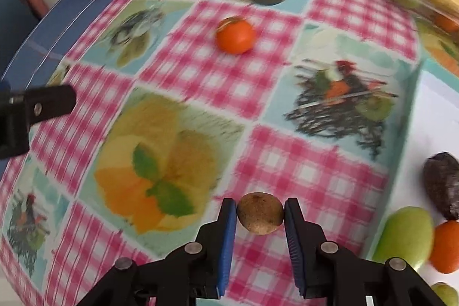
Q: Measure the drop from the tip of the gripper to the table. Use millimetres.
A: 16mm
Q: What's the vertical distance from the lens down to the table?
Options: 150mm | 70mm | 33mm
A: 150mm
